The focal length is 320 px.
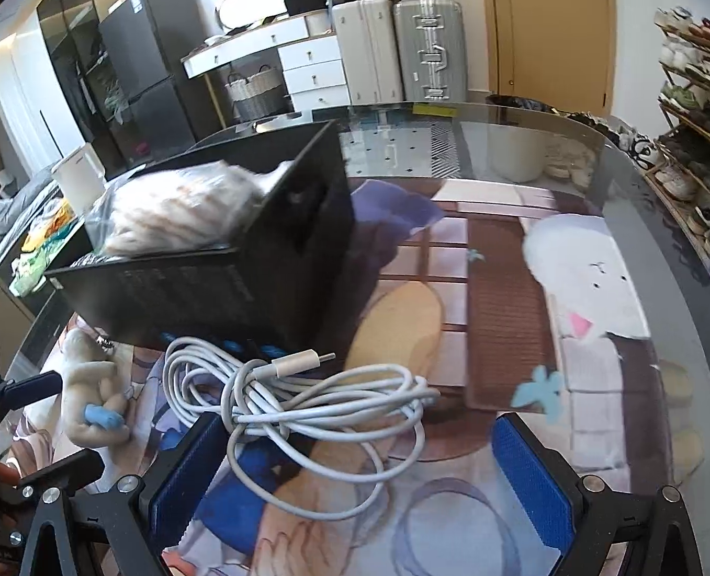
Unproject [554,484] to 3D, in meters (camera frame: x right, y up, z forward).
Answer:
(0.050, -0.047, 0.057)

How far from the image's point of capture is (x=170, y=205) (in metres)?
0.079

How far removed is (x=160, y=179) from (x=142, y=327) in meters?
0.101

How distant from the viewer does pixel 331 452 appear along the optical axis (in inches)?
4.50

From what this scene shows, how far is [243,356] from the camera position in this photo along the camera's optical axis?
0.139 meters

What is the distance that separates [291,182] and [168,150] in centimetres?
248.5

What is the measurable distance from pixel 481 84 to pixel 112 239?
2.352m

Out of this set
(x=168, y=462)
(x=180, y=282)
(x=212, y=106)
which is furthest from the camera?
(x=212, y=106)

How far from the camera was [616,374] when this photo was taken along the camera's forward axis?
0.364ft

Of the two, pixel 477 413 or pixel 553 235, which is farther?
pixel 553 235

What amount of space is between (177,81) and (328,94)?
1.030 metres

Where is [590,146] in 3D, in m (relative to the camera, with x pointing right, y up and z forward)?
(0.303, 0.198, 0.307)

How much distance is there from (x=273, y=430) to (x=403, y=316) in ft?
0.275

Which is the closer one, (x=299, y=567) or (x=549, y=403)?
(x=299, y=567)

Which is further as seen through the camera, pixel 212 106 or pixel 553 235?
pixel 212 106

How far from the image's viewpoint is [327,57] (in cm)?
143.6

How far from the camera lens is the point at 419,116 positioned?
417mm

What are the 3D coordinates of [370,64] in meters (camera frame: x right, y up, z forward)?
(0.075, 1.214, 1.418)

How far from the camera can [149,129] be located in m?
1.807

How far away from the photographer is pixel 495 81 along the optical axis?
169.5 centimetres

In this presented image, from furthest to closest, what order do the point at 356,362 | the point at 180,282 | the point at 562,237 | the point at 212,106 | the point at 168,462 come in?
the point at 212,106
the point at 562,237
the point at 356,362
the point at 180,282
the point at 168,462

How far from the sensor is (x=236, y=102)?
171.3 cm

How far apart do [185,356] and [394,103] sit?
1.566 feet
